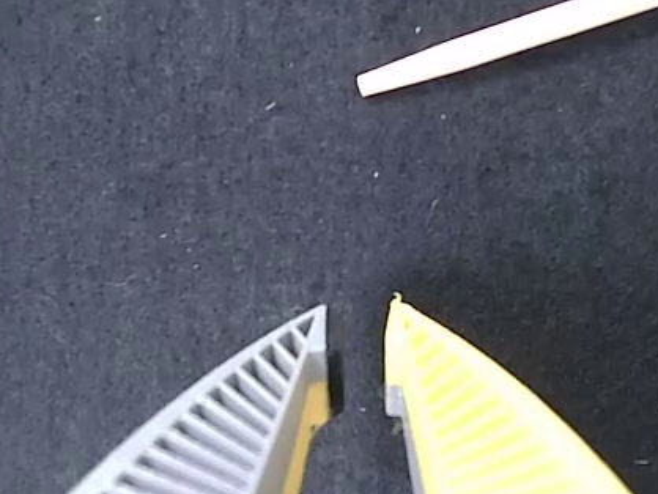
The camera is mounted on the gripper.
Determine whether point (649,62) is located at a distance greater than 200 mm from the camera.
No.

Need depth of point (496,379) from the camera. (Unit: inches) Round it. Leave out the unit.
4

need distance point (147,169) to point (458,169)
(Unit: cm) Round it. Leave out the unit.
6

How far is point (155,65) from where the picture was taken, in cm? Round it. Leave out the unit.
15

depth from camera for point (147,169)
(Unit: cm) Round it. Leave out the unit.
15

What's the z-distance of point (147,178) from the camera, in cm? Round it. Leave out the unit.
15

